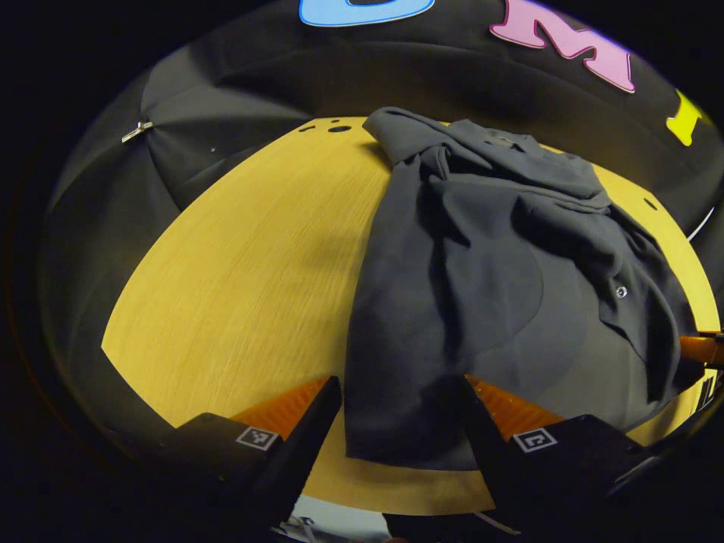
Calculate the distance from the surface at <367, 209> to the shirt @ <475, 302>.
Answer:
~0.152 m
Find the distance between the surface at <305, 431> and the surface at <448, 256>.
Answer:
~0.160 m
What is the distance between the camera and the shirt @ <475, 302>?
Answer:
~0.152 m
How far from the camera would you say the surface at <336, 288> is?
Answer:
~0.184 m
What's the camera depth reading for the surface at <367, 209>?
Answer:
~0.242 m
depth from camera for the surface at <448, 256>
Answer:
~0.175 m
What distance is the surface at <540, 357> from the camera at?
Answer:
~0.123 m
How much distance separates the camera from the surface at <305, 431>?
Answer:
~0.079 m
